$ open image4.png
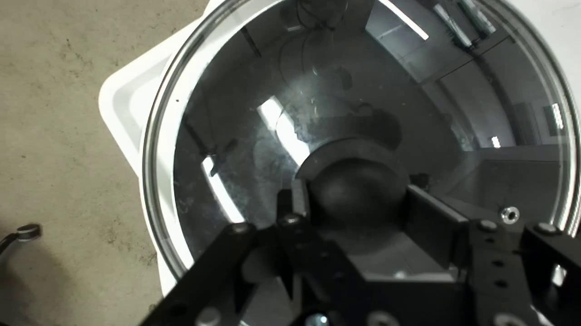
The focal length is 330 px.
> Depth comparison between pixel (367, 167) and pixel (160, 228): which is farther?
Pixel (160, 228)
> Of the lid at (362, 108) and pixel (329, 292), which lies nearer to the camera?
Pixel (329, 292)
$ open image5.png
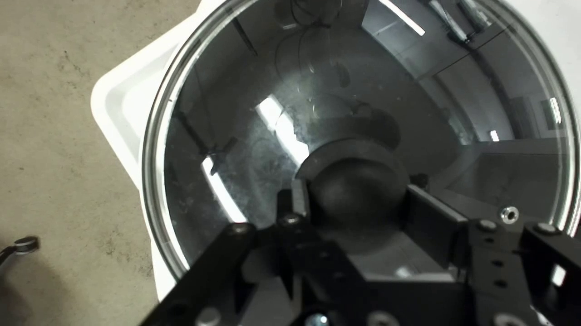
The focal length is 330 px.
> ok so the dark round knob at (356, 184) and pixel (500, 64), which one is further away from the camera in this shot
Pixel (500, 64)
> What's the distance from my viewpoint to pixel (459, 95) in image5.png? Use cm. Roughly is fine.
~21 centimeters
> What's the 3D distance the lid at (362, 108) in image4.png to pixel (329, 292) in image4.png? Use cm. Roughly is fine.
~15 centimeters
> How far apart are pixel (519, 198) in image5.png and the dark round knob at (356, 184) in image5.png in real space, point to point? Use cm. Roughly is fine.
~12 centimeters
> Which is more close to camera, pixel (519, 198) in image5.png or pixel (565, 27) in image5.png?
Pixel (519, 198) in image5.png
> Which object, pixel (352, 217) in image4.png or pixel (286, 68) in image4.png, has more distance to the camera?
Pixel (286, 68) in image4.png
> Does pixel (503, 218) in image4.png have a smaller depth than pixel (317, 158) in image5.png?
No
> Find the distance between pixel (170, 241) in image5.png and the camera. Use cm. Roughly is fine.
~22 centimeters
